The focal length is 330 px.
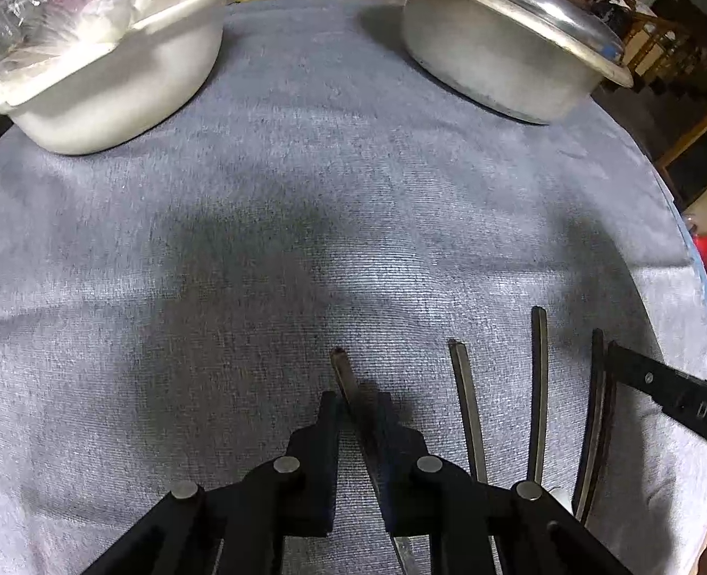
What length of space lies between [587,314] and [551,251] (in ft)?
0.144

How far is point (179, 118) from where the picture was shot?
166mm

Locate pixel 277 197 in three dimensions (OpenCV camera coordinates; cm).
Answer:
(-3.7, -4.4, 15.2)

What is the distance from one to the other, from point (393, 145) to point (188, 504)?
192 millimetres

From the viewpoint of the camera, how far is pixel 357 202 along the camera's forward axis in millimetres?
158

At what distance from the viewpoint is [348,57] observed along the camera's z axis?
0.705 feet

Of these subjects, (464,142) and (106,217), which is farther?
(464,142)

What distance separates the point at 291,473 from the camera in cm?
7.2

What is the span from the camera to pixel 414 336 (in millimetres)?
137

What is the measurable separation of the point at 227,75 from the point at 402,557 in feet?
0.992

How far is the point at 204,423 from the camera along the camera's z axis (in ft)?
0.361

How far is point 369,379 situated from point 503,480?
0.263 feet

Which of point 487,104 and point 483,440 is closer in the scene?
point 483,440

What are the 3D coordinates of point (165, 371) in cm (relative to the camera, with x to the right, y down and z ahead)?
(-7.7, 3.3, 11.5)

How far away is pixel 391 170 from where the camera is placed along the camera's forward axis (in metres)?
0.170

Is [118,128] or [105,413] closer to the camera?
[105,413]

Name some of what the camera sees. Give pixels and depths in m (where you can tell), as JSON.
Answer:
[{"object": "plastic bag", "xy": [59, 17]}, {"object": "grey cloth", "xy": [299, 193], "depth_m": 0.155}, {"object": "lidded metal pot", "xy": [501, 49]}]

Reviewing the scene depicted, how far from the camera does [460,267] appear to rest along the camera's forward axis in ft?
0.504
